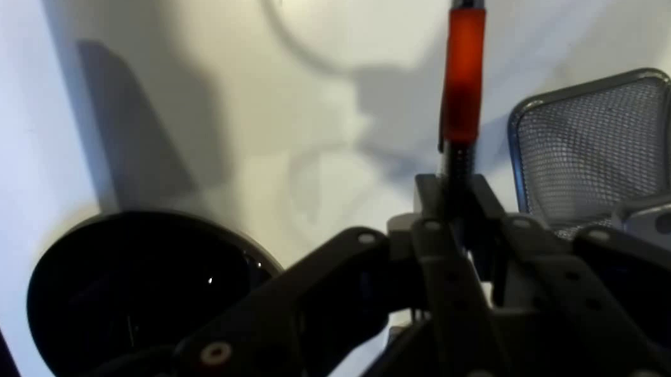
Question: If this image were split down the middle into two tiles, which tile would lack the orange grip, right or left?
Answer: left

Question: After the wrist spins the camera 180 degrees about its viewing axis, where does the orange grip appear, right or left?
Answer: left

